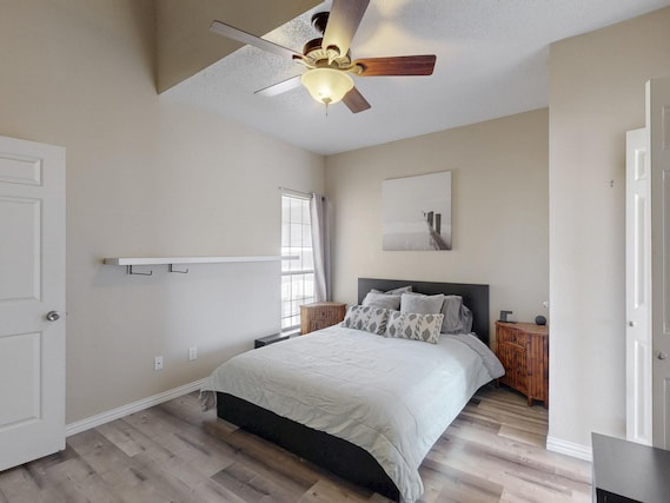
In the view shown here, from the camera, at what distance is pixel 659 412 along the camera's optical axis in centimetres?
156

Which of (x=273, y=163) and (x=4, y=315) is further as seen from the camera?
(x=273, y=163)

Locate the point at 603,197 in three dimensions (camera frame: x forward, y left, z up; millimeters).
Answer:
(2231, -1687, 342)

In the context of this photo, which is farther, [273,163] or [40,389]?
[273,163]

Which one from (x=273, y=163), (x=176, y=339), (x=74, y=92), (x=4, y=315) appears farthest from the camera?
(x=273, y=163)

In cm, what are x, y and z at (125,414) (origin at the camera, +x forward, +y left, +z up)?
(273, 173, -133)

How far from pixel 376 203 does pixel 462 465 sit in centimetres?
306

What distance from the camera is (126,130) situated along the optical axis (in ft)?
9.08

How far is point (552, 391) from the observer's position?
2375 mm

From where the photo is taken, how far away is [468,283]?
384 cm

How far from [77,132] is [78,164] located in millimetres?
237

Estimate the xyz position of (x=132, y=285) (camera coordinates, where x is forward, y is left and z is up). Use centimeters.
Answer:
(283, 172, -29)

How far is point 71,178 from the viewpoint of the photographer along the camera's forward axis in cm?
245

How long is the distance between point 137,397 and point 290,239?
7.94ft

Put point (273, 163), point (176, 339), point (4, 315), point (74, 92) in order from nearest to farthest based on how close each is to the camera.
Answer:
point (4, 315) < point (74, 92) < point (176, 339) < point (273, 163)

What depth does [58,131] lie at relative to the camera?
238 centimetres

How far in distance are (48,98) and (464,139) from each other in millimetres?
3791

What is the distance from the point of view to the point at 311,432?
213cm

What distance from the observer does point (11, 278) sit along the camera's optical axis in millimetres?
2047

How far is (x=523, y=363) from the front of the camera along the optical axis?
3.13 m

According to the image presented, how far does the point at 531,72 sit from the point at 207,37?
8.16ft

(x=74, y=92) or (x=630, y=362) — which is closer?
(x=630, y=362)

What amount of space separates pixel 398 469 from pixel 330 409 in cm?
49
